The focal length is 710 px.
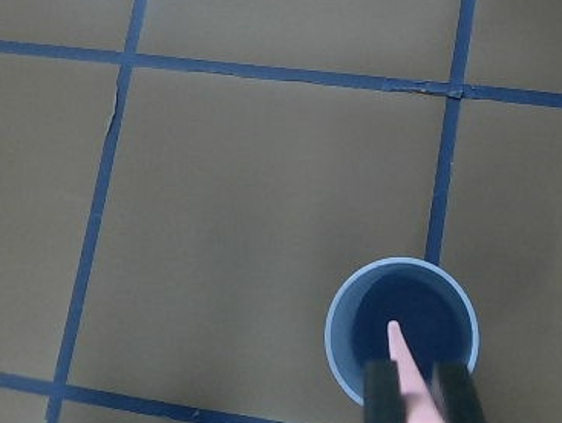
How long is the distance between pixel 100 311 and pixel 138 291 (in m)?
0.031

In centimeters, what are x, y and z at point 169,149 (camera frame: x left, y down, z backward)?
(8.0, -4.5, -52.4)

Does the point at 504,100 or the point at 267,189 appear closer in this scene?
the point at 504,100

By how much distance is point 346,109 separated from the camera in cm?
49.3

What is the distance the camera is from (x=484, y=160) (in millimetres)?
465

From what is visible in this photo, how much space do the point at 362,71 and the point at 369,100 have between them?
0.022m

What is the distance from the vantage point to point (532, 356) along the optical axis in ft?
1.456

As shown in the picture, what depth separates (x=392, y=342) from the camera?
190 millimetres

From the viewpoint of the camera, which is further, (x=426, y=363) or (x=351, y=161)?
(x=351, y=161)

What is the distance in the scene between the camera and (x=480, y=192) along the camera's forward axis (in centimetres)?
46.3

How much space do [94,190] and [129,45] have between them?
11.2 centimetres

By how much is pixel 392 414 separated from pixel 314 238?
0.354 meters

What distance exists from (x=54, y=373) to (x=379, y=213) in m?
0.251

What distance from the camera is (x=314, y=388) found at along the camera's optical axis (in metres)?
0.477

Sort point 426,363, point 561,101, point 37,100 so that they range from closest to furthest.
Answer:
1. point 426,363
2. point 561,101
3. point 37,100

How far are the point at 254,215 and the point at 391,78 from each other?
0.135m

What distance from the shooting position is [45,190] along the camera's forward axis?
0.544 m

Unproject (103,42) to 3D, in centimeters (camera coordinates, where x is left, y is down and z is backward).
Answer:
(13.4, -12.9, -54.8)

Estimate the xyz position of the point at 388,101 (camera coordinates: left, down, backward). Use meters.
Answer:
(-0.074, -0.076, -0.486)

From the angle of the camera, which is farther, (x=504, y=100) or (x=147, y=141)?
(x=147, y=141)

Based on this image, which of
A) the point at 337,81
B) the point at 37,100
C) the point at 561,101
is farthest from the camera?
the point at 37,100

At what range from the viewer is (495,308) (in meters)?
0.453

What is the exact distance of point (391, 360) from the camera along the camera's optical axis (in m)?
0.159
